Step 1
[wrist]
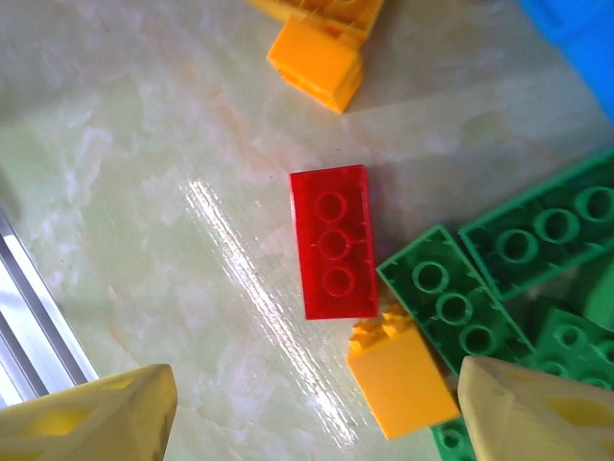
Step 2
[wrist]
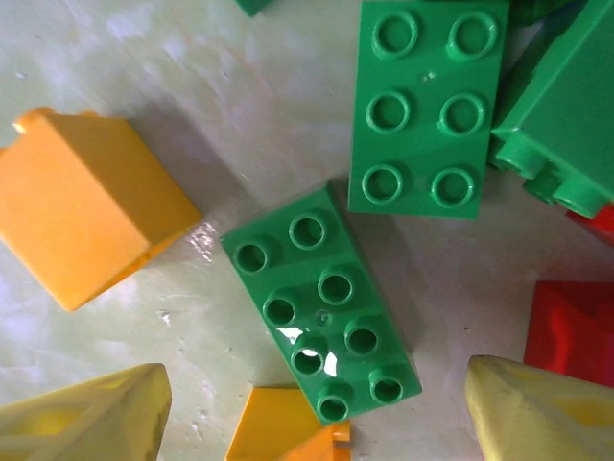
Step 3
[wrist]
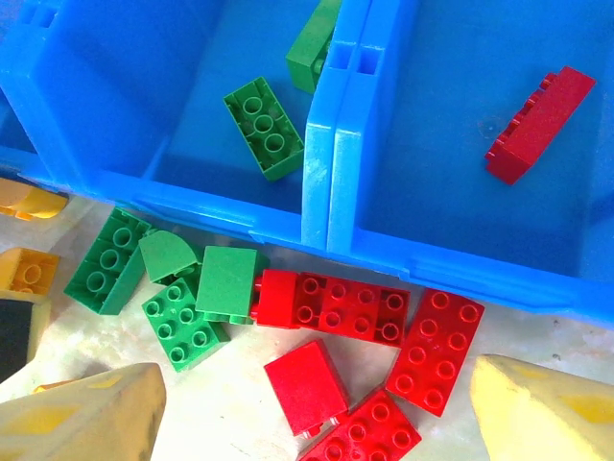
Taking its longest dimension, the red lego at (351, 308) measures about 2.5 in.
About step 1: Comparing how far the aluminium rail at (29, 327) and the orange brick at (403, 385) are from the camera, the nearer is the orange brick.
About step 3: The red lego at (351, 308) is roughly 1.2 in across.
